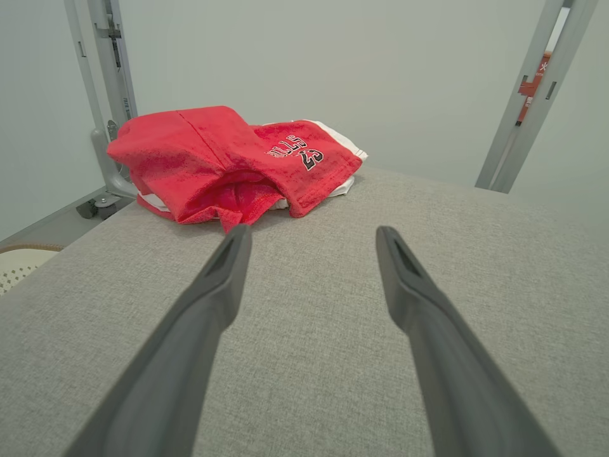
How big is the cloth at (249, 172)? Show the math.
Real span ≈ 26.9 cm
Opposite edges: (108, 150), (347, 188)
Apparent span = √((347 - 108)² + (188 - 150)²) = 242 px
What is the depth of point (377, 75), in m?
0.701
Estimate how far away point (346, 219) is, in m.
0.343
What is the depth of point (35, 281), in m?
0.256
